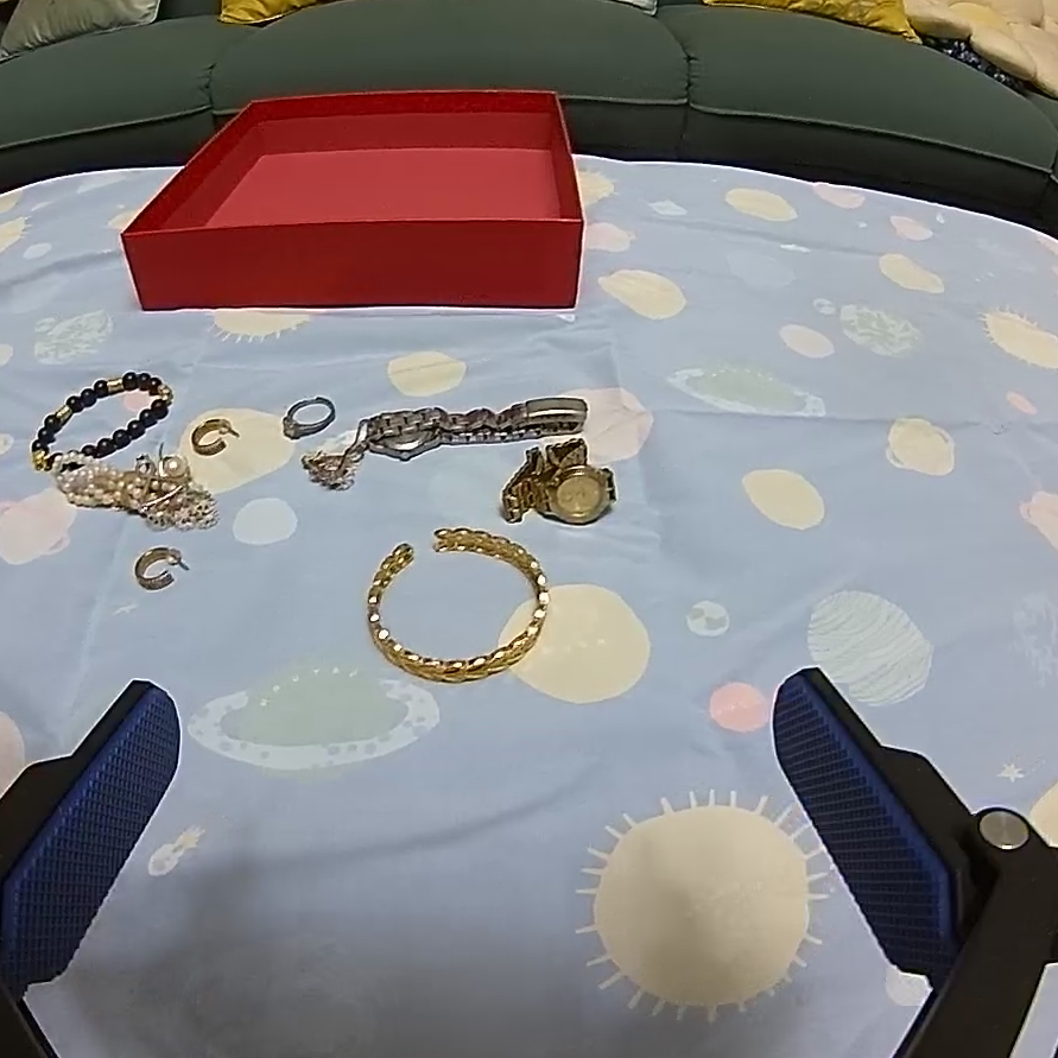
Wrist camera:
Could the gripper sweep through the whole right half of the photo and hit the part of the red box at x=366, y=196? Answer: no
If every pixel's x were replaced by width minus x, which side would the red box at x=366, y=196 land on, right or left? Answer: right
